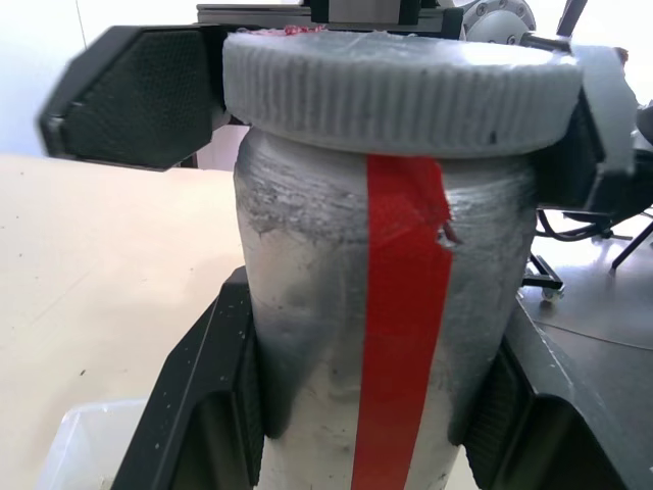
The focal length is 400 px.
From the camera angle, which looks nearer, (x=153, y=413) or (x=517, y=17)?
(x=153, y=413)

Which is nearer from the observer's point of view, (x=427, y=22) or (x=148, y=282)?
(x=427, y=22)

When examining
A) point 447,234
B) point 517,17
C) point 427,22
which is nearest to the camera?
point 447,234

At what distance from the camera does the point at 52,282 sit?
39.7 centimetres

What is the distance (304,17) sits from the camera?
3.88 inches

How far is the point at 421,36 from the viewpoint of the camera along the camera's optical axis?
0.102 m

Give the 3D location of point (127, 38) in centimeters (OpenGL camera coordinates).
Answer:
(-3.2, 3.4, -6.4)

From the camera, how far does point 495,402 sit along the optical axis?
6.4cm

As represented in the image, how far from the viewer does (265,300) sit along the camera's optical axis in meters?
0.062

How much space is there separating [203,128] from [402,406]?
0.206ft

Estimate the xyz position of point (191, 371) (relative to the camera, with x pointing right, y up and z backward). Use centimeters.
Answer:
(-2.1, -1.9, -6.1)

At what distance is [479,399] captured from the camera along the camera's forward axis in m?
0.069

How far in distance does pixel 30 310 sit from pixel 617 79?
1.439 ft

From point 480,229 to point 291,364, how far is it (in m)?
0.035

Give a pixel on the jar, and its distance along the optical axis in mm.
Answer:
[393, 337], 57 mm

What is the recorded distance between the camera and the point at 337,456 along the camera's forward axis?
69mm

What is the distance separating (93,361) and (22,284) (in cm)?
16.0

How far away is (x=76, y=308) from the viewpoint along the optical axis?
14.26 inches
